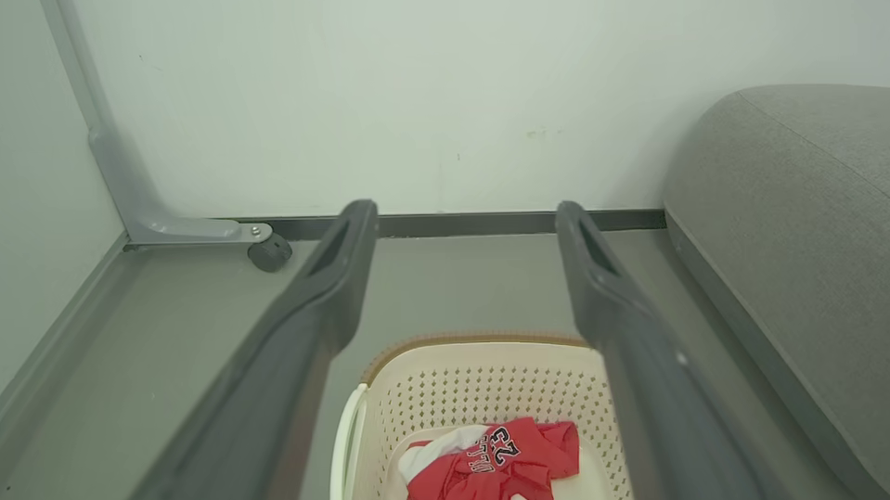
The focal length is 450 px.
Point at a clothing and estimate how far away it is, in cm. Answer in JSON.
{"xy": [474, 469], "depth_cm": 46.0}
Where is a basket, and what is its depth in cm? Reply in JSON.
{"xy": [445, 381], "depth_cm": 48.0}
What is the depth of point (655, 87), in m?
0.685
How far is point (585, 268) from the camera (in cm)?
9.1
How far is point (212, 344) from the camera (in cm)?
58.1
